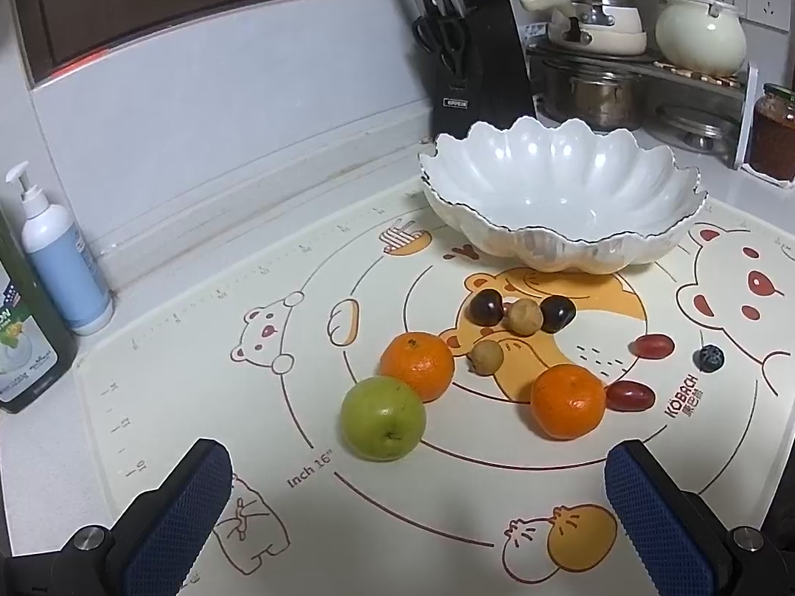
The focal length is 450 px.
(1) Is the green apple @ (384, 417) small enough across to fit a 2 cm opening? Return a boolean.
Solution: false
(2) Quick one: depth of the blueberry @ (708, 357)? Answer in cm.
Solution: Estimated at 27.8 cm.
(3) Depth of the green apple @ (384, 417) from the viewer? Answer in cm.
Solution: 23.9 cm from the camera.
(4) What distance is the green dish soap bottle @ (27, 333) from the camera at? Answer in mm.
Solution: Depth: 293 mm.
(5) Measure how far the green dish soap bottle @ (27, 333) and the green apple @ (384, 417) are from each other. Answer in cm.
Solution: That's roughly 33.7 cm.
